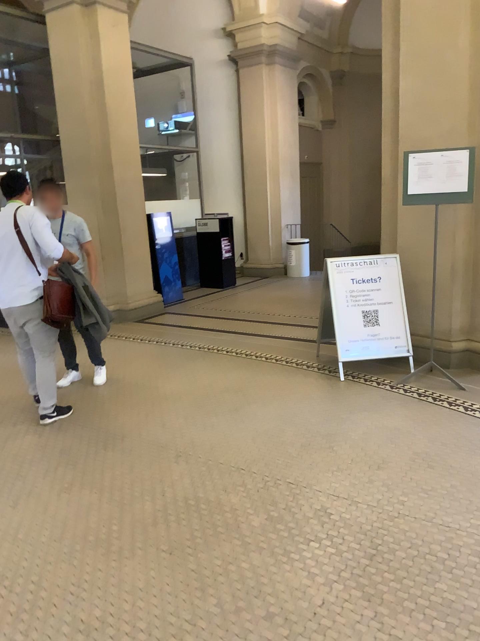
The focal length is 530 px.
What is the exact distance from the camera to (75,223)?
3.99m

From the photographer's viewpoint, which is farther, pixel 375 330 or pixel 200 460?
pixel 375 330

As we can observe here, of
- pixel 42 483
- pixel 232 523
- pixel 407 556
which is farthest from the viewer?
pixel 42 483

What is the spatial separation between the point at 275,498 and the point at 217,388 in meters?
1.74

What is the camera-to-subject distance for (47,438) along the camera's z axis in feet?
12.0

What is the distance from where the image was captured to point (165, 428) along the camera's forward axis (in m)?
3.71

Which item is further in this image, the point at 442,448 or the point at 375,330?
the point at 375,330

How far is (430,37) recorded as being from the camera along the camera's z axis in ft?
13.8

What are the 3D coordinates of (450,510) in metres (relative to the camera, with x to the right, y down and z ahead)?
(1.01, 0.93, 2.58)

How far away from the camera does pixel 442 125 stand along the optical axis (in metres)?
4.32

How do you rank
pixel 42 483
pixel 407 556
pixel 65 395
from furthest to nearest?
pixel 65 395
pixel 42 483
pixel 407 556

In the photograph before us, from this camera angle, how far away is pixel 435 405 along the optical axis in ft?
12.7

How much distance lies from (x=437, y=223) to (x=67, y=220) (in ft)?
9.92

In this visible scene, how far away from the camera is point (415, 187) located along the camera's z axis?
159 inches

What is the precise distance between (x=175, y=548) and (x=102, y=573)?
0.33 meters

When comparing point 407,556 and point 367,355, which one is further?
point 367,355

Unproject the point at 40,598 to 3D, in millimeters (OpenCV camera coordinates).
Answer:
(-815, 1133, 2160)

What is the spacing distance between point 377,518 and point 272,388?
1914mm

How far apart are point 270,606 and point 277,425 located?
65.4 inches

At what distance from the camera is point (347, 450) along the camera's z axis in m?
3.25

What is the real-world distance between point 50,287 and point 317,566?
8.25 feet

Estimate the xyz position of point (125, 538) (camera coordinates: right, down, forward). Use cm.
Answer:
(-55, 104, 252)

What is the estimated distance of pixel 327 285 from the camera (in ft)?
15.8
